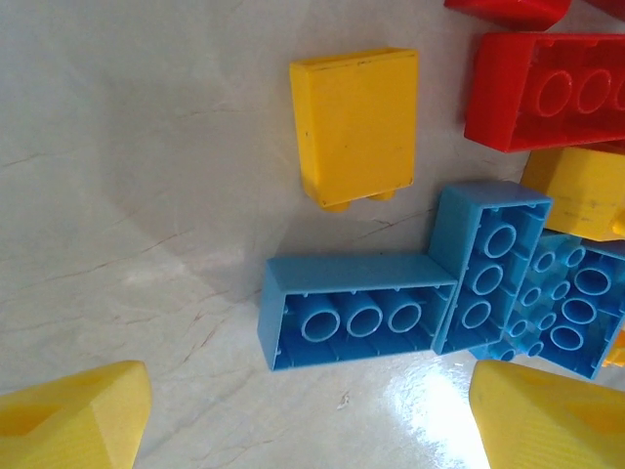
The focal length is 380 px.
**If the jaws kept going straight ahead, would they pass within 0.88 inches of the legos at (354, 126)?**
no

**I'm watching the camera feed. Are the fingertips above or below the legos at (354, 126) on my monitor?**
below

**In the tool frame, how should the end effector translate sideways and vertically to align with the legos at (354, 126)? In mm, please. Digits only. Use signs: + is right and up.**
(12, 54)

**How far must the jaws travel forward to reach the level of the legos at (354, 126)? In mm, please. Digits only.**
37

